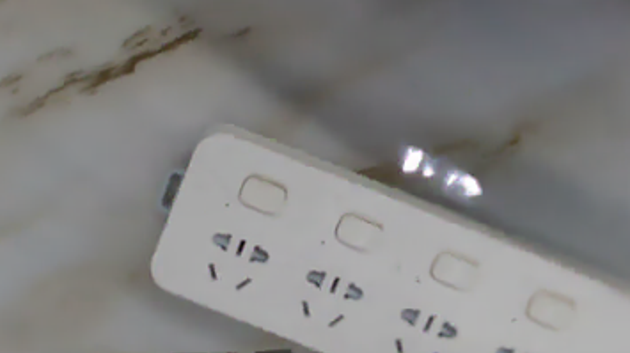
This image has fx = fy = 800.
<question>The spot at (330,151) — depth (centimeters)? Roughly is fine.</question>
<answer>The spot at (330,151) sits about 35 centimeters away.</answer>
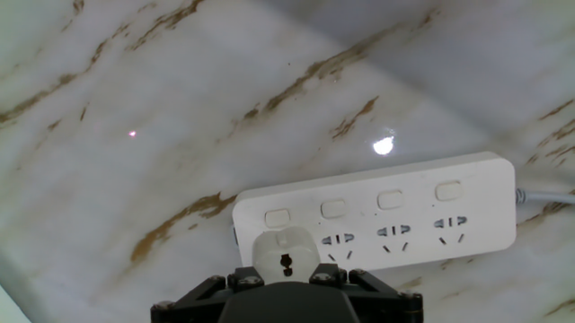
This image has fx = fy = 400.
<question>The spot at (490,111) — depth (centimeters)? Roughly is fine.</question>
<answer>The spot at (490,111) sits about 31 centimeters away.</answer>
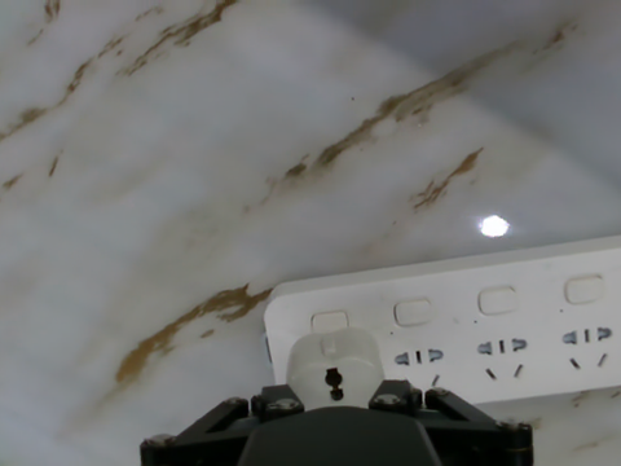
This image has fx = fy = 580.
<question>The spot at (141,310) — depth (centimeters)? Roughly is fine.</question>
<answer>The spot at (141,310) sits about 33 centimeters away.</answer>
